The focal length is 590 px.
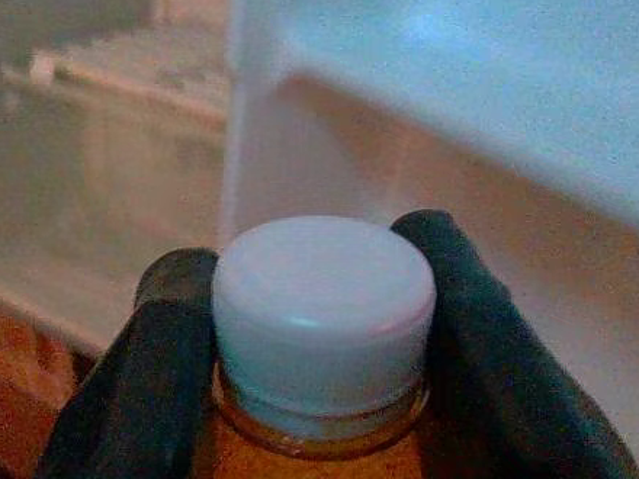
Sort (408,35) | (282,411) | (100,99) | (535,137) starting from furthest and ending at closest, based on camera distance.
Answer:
(100,99) > (408,35) > (535,137) > (282,411)

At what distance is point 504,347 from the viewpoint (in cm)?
6.6

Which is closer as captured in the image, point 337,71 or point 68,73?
point 337,71

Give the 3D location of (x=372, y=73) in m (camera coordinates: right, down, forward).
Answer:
(0.017, -0.054, 0.191)

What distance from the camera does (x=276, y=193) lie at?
25.9cm

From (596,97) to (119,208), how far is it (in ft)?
1.819

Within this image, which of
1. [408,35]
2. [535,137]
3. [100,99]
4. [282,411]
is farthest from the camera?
[100,99]

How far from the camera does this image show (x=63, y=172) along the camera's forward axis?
0.677 meters

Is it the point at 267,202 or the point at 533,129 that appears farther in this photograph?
the point at 267,202

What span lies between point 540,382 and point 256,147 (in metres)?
0.194

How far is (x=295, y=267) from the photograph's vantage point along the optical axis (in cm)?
7.4

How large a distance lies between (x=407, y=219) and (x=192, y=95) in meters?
0.447

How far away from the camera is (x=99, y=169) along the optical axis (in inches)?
26.08

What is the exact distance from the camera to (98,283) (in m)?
0.671

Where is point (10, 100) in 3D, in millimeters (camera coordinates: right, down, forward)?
(-327, -147, 593)

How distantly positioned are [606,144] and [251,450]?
126 millimetres

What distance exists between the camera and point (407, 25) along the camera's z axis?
0.771 ft

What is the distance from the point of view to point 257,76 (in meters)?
0.224

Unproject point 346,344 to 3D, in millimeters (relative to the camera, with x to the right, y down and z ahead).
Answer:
(3, 12, 66)

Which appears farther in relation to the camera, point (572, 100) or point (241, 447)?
point (572, 100)

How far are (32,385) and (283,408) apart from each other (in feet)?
2.462

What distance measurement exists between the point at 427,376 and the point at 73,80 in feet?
1.880

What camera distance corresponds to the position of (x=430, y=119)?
0.561 ft
